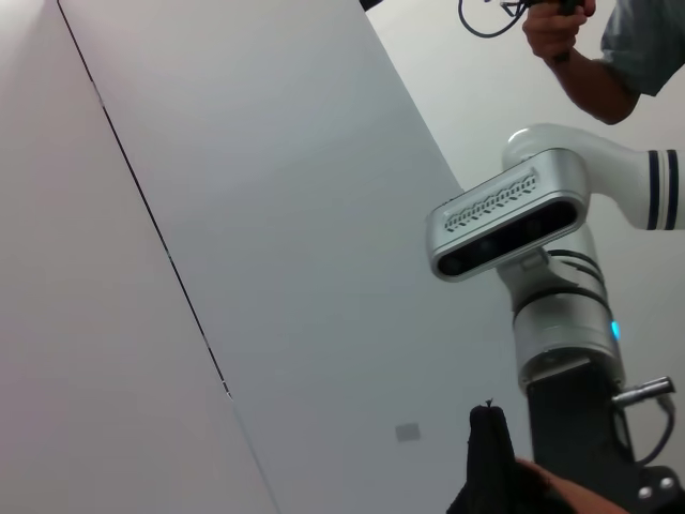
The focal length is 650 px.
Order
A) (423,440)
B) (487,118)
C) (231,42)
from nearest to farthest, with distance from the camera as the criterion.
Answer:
(423,440) < (231,42) < (487,118)

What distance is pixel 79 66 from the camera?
105.9 cm

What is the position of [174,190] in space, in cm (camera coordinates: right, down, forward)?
(-24.8, -10.8, 101.2)

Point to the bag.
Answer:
(492, 470)

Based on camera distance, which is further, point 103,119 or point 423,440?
point 103,119

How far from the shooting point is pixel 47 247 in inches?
31.42

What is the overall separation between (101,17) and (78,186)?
1.128 ft

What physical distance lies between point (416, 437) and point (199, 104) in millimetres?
592

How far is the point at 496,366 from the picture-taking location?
84.8 centimetres

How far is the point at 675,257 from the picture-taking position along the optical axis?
1455 mm

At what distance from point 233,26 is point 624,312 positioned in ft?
3.434

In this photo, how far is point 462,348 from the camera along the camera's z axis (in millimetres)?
862

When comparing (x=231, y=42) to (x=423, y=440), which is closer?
(x=423, y=440)

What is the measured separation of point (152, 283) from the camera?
942 mm

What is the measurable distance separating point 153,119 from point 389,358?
527 mm

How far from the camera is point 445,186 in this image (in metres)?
0.889

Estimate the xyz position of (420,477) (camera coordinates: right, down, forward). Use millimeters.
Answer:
(111, 286, 864)

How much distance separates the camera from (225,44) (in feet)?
3.310
